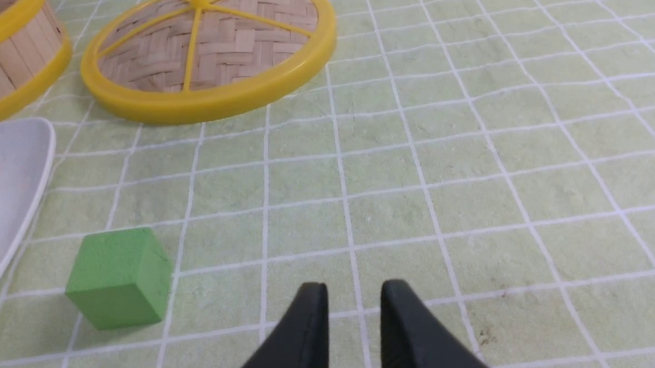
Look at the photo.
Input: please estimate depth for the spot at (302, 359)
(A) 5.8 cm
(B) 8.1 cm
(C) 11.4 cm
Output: B
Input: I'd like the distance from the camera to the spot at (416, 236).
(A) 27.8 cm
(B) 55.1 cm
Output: A
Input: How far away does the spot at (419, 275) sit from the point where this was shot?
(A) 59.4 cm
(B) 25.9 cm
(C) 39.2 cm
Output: B
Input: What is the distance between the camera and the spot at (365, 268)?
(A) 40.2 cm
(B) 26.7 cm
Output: B
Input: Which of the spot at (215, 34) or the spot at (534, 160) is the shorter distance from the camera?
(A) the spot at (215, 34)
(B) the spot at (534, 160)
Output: B
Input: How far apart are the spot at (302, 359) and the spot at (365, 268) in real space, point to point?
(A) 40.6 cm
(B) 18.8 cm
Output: B
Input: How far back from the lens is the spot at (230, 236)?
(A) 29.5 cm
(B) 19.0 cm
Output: A
